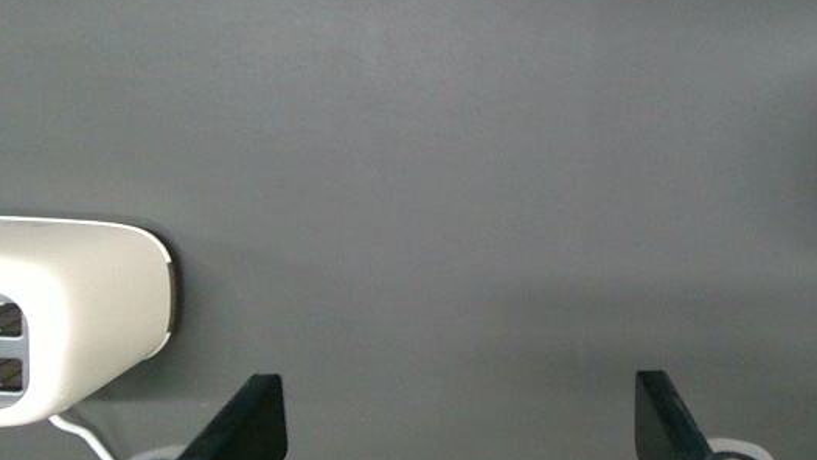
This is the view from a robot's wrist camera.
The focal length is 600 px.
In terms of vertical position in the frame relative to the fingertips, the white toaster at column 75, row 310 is further up.
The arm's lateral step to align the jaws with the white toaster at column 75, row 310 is 30.5 cm left.
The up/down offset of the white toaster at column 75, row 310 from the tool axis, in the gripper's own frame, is 5.5 cm down.
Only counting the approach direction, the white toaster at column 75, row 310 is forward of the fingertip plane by 27.2 cm.
